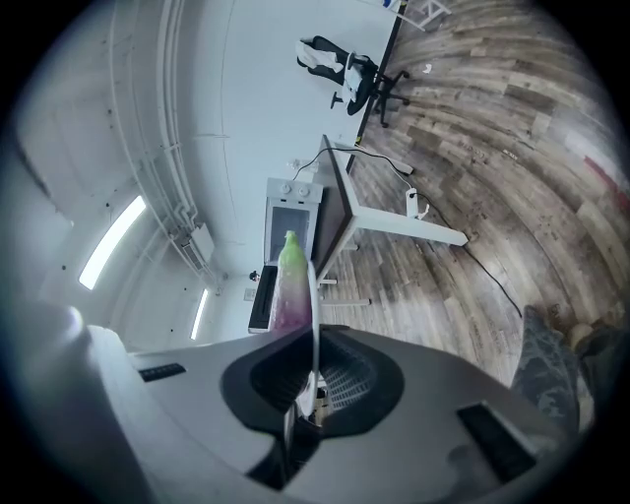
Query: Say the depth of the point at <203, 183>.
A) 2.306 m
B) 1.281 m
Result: A)
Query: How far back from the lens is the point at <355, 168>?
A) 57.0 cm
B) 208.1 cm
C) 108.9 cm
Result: B)
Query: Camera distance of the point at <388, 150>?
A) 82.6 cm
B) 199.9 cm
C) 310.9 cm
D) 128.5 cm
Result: D)
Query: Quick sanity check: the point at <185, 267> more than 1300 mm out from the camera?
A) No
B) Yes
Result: B)
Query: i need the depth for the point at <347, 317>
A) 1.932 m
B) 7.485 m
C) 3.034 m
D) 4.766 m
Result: A)
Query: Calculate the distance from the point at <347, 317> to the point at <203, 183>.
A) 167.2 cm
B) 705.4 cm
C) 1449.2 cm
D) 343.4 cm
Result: D)
